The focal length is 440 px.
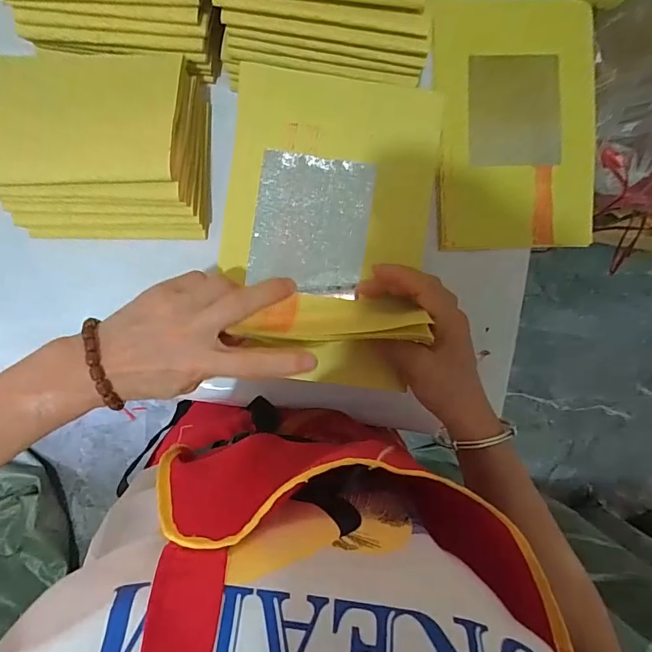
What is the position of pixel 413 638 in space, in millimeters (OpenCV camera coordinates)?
(31, 112, 157)

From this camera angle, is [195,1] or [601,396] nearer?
[195,1]

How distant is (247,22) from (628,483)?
1.697 meters

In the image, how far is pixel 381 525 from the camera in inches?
7.97

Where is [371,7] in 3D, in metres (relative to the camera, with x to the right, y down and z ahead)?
(0.032, -0.228, 0.327)

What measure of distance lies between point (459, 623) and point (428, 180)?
11.36 inches

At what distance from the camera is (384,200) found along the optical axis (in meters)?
0.350

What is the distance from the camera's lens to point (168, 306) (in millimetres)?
269

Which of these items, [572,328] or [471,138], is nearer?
[471,138]

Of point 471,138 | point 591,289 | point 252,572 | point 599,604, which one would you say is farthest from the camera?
point 591,289

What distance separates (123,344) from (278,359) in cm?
9.9

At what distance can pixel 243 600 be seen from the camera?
15.4cm

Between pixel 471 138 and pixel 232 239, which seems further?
pixel 471 138

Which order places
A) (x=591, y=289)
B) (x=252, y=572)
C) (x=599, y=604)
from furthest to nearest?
(x=591, y=289)
(x=599, y=604)
(x=252, y=572)

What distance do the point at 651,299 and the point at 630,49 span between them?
3.958 feet

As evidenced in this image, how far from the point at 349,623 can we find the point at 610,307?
152.7 cm

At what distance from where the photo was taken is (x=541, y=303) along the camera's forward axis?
141.7 centimetres

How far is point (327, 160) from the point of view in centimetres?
34.9

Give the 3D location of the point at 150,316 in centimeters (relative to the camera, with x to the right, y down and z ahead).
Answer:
(-11.1, -0.6, 27.1)

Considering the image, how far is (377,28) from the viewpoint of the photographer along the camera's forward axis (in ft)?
1.119

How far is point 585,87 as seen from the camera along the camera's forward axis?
44.5 cm

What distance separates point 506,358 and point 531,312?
1.090 meters

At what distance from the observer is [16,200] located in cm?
34.8
